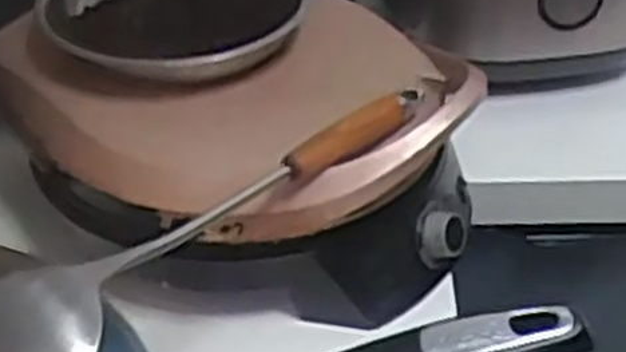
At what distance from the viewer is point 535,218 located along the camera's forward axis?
893mm

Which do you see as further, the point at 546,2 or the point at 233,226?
the point at 546,2

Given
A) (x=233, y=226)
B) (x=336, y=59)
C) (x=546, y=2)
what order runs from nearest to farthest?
(x=233, y=226) → (x=336, y=59) → (x=546, y=2)

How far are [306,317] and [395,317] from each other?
6.4 cm

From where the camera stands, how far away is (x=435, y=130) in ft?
2.171

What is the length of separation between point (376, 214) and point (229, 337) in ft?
0.446

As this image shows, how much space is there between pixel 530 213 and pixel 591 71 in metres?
0.157

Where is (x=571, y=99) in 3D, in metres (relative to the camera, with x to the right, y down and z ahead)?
(0.241, -0.072, 0.958)

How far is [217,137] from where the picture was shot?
2.315 feet

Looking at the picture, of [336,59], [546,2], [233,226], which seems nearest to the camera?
[233,226]

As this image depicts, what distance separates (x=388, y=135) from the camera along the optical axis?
2.338 ft

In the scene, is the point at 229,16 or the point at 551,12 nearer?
the point at 229,16

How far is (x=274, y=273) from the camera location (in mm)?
710

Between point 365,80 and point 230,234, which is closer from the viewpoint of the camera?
point 230,234

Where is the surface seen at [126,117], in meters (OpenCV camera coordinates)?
(-0.121, -0.038, 0.710)

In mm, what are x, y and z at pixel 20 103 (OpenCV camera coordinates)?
(-198, -48, 753)

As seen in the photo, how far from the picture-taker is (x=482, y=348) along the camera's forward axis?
0.452 meters

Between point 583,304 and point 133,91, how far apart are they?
1.566 feet

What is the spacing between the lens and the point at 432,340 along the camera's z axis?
454 mm

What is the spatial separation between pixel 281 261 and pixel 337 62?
0.509 ft

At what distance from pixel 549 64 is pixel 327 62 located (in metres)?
0.268

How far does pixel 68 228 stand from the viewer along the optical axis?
73.6cm

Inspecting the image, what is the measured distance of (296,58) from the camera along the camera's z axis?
2.426ft
